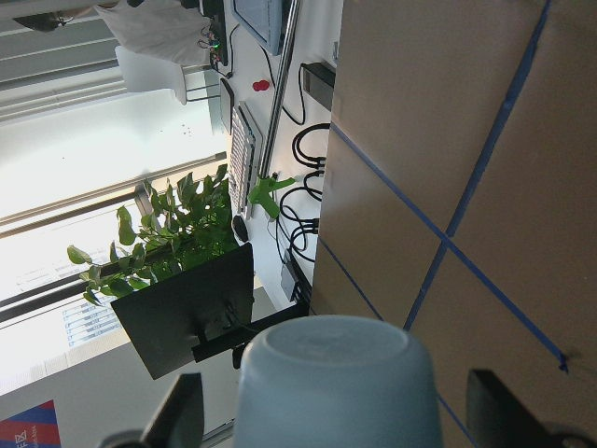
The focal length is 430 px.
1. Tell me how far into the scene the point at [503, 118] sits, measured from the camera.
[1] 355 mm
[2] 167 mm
[1] 355 mm
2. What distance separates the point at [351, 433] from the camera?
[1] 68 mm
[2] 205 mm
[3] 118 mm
[3] 118 mm
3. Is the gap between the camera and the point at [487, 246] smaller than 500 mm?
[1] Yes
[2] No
[1] Yes
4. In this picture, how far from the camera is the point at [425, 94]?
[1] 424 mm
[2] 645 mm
[1] 424 mm
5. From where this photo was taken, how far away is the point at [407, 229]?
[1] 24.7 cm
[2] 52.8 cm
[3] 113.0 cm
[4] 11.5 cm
[2] 52.8 cm
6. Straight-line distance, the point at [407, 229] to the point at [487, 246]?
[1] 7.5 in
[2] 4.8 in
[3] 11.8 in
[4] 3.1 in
[2] 4.8 in
